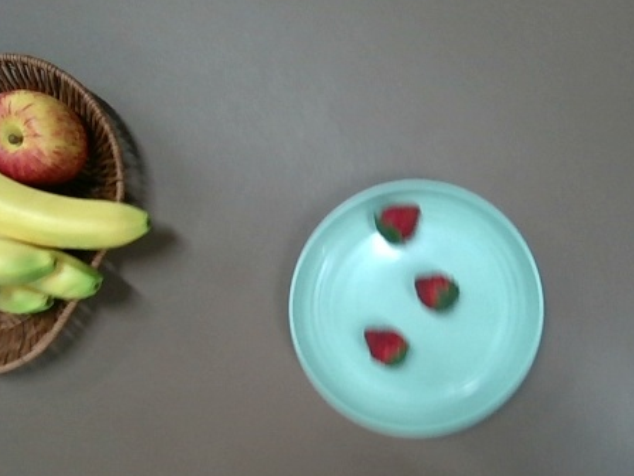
**Question:** Cutting the print down the middle and keeping only the left piece, would you still have most of the mint-green plate near (471, 354)?
**Answer:** No

**Question:** To put a marker next to the red-yellow apple near (31, 136) on the side farthest from the strawberry near (396, 221), should it go on the left or right of the red-yellow apple near (31, 136) in the photo?
**Answer:** Left

**Question:** Is it untrue that the red-yellow apple near (31, 136) is not left of the strawberry near (396, 221)?
**Answer:** Yes

**Question:** For the sentence 'the strawberry near (396, 221) is ___ than the red-yellow apple near (31, 136)', which word would give a correct statement, bigger or smaller?
**Answer:** Smaller

**Question:** If the robot must push one through a tight opening, which is the safer choice, the mint-green plate near (471, 354) or the red-yellow apple near (31, 136)?
**Answer:** The red-yellow apple

